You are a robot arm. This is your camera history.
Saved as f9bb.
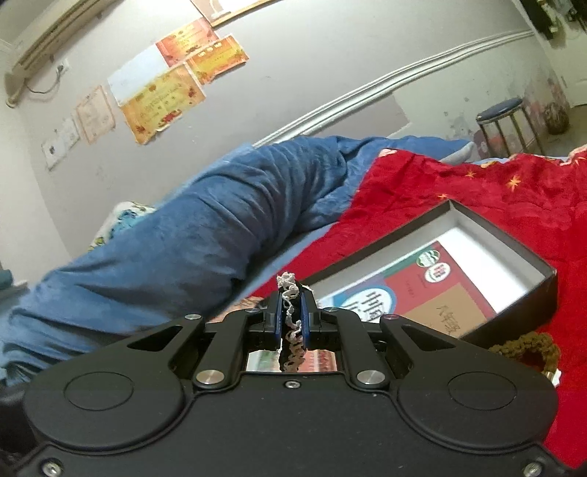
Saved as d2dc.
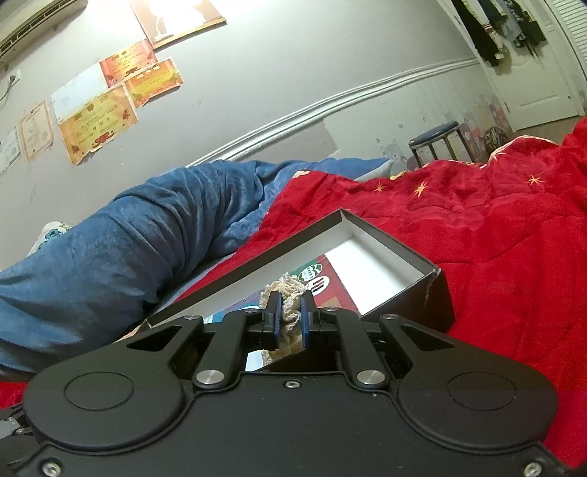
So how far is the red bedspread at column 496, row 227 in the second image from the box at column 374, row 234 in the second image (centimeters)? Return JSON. {"answer_cm": 11.0}
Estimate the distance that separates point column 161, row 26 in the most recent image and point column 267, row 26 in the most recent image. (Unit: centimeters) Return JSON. {"answer_cm": 59.3}
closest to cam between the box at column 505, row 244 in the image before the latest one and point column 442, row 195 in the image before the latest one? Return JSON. {"answer": "box at column 505, row 244 in the image before the latest one"}
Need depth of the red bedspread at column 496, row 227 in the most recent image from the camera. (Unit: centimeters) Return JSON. {"answer_cm": 18.0}
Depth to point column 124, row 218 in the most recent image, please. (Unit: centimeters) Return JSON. {"answer_cm": 55.4}
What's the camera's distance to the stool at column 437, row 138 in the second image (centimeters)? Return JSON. {"answer_cm": 112.9}
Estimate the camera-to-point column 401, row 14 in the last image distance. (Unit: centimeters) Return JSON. {"answer_cm": 154.9}
